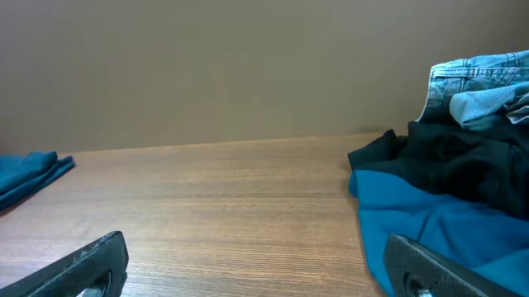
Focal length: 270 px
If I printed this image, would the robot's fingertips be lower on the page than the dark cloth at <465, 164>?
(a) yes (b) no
(a)
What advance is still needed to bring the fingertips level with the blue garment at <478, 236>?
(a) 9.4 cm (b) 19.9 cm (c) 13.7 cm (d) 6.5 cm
(c)
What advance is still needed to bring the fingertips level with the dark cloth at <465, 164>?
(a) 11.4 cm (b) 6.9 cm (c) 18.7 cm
(c)
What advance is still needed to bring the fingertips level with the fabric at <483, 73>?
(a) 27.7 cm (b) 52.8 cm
(a)
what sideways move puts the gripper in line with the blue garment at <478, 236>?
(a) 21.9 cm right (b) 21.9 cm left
(a)
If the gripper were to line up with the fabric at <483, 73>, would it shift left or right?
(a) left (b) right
(b)
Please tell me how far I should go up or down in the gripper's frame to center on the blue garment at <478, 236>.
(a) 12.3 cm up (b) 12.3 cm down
(b)
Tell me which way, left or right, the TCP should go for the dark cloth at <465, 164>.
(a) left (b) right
(b)
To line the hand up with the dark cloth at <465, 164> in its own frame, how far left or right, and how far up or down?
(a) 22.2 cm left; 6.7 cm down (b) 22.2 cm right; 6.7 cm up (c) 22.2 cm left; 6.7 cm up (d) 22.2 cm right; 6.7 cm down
(d)
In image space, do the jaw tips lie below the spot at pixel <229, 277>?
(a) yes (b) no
(b)
